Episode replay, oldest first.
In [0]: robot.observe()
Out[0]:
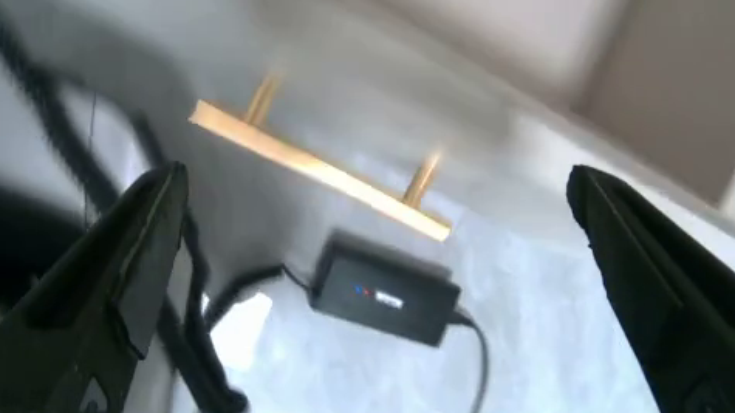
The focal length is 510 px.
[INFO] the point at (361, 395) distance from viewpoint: 88 centimeters
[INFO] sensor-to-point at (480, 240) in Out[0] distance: 83 centimeters
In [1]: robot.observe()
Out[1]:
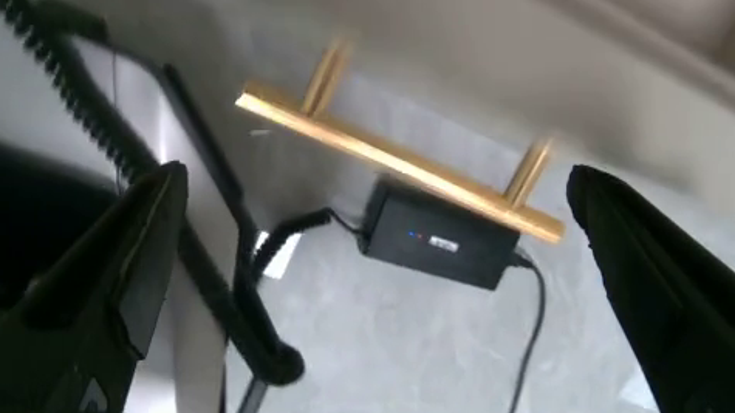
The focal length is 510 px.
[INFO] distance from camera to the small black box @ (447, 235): 75 centimeters
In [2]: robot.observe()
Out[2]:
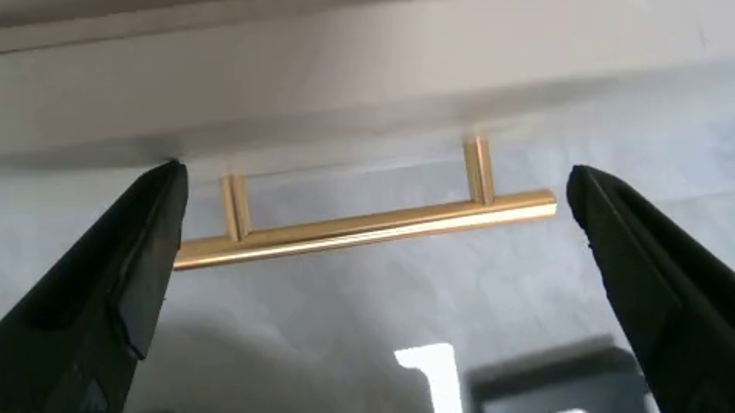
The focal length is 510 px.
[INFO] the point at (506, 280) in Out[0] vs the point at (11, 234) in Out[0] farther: The point at (506, 280) in Out[0]
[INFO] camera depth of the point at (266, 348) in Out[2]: 65 centimeters
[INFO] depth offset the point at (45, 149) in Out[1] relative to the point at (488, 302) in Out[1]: -47 centimeters
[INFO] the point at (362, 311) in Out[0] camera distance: 80 centimeters
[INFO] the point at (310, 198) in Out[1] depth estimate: 73 centimeters
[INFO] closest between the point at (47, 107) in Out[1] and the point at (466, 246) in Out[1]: The point at (47, 107) in Out[1]
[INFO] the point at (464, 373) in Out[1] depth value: 92 centimeters
